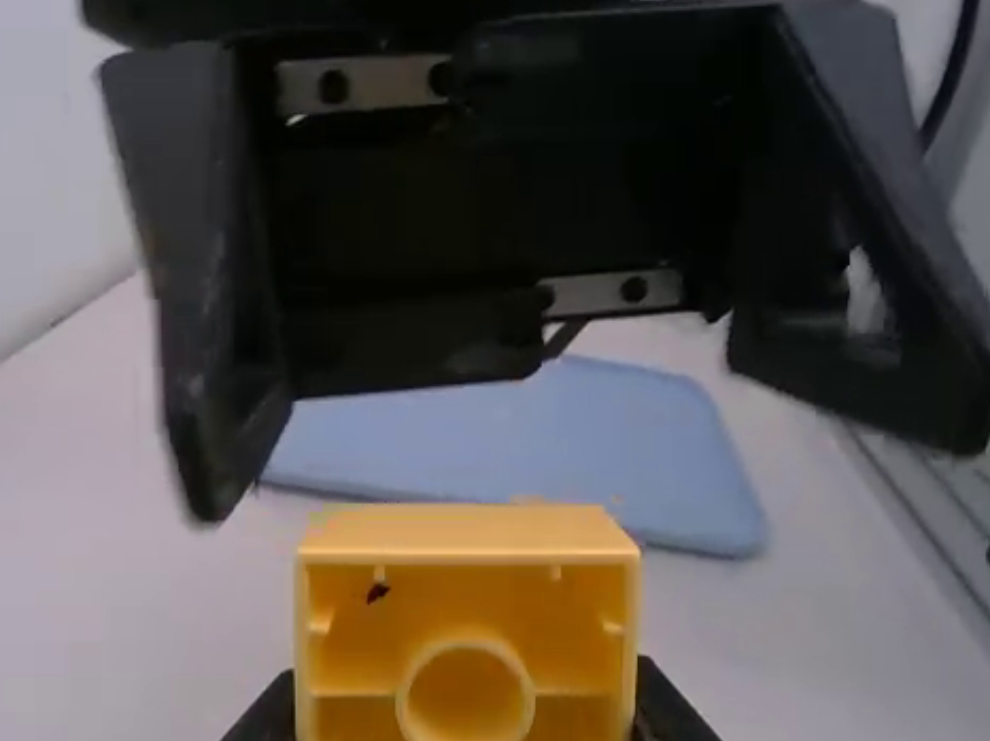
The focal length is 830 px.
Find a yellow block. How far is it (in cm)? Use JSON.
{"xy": [468, 629], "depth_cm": 7.8}
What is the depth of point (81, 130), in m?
0.72
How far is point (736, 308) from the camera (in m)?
0.16
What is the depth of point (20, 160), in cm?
63.5
